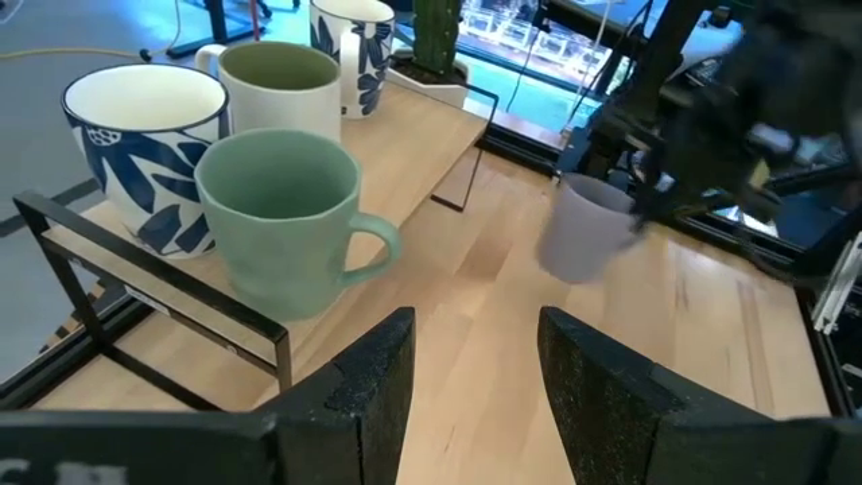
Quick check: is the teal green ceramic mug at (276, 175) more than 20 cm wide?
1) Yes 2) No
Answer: 2)
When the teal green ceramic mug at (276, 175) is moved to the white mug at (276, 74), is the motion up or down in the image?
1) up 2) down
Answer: 1)
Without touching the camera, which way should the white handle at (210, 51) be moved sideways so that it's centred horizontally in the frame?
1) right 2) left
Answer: 1)
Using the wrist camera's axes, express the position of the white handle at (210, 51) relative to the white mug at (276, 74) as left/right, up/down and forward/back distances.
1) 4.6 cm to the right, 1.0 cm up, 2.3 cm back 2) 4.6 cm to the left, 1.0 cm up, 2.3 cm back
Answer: 2)
